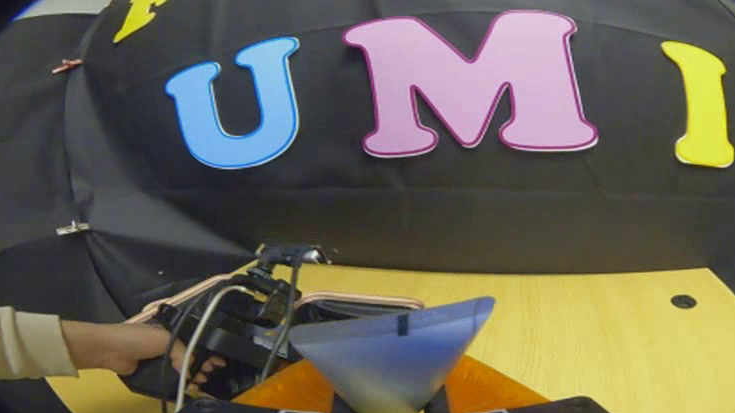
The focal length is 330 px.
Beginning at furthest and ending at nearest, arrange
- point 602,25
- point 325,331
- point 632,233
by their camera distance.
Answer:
1. point 632,233
2. point 602,25
3. point 325,331

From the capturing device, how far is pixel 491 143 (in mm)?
456

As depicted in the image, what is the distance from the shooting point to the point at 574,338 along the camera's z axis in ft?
1.192

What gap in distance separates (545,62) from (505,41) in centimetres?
7.0

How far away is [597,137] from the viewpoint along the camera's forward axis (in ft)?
1.296

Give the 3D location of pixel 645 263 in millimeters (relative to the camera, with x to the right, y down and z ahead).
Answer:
(556, 120, 449)

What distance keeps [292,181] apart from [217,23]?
1.367 ft

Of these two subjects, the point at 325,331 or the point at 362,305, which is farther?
the point at 362,305

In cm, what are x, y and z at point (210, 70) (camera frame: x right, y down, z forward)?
(-32.0, -31.6, 53.8)

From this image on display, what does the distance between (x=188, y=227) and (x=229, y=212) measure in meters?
0.145

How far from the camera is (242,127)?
579 mm

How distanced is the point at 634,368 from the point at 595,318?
0.137m

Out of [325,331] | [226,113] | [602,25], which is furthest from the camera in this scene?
[226,113]

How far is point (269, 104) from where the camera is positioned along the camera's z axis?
546 millimetres

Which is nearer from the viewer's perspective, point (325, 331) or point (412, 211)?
point (325, 331)

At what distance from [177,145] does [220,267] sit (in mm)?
368

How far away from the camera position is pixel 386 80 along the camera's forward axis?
0.471 m

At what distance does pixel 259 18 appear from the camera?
0.491 m

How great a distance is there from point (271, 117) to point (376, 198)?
25.9 cm

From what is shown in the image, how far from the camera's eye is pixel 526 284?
529 millimetres

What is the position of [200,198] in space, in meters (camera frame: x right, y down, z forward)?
(-0.394, -0.026, 0.681)

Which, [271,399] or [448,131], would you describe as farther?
[448,131]

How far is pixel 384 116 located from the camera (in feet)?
1.616
